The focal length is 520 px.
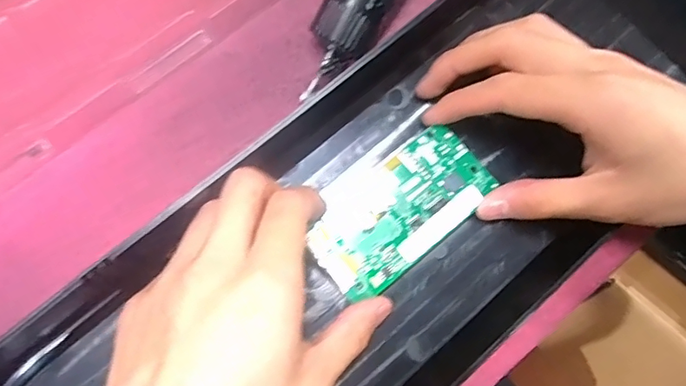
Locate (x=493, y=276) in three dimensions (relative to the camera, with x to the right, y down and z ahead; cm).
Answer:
(7.6, 4.2, 25.9)

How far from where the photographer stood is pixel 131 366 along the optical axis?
18.6 centimetres

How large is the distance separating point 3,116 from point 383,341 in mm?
226

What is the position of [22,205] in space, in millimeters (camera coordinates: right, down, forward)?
(-162, 6, 260)

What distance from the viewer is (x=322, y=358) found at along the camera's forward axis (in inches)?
8.05

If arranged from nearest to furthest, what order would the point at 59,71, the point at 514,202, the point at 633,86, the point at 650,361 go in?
the point at 633,86, the point at 514,202, the point at 59,71, the point at 650,361

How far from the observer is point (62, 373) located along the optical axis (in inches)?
9.24

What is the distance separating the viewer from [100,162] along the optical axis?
269 mm

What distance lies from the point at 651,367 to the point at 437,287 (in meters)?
0.374

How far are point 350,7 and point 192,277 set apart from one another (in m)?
0.158

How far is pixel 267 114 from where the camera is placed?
0.913ft

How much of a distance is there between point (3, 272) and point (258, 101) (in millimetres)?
151

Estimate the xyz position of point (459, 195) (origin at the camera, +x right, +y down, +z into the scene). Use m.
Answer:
(0.059, 0.001, 0.259)

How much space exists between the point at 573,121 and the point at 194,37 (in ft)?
0.653

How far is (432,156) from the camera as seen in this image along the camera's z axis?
265 millimetres

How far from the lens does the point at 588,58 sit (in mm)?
231

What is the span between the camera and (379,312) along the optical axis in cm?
24.0

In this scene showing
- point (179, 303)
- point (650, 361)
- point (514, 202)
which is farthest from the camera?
point (650, 361)

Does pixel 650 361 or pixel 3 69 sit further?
pixel 650 361

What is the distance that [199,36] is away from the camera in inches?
11.21

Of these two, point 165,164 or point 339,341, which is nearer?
point 339,341

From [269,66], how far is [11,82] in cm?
13.5

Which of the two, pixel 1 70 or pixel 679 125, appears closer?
pixel 679 125
